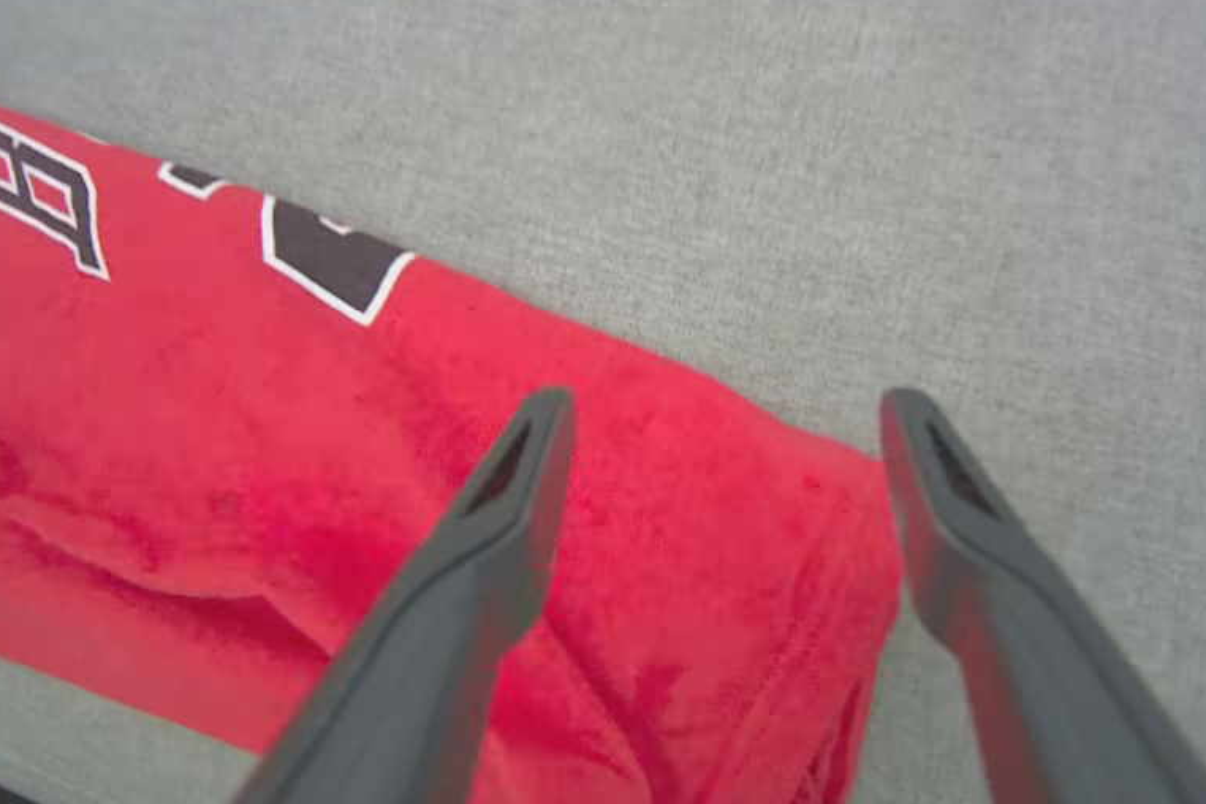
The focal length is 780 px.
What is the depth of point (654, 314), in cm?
20.8
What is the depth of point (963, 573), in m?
0.080
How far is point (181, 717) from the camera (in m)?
0.198
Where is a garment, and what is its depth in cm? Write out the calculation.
Position in the image: (117, 399)
Endpoints: (153, 711), (356, 231)
Size in the image = √((356 − 153)² + (711 − 231)²) = 521 px
Real size ≈ 13.5 cm
Distance from the camera = focal length × real size / size in the image = 780 × 13.5 / 521 = 20.2 cm
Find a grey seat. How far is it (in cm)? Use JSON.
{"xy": [1151, 122], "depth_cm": 22.1}
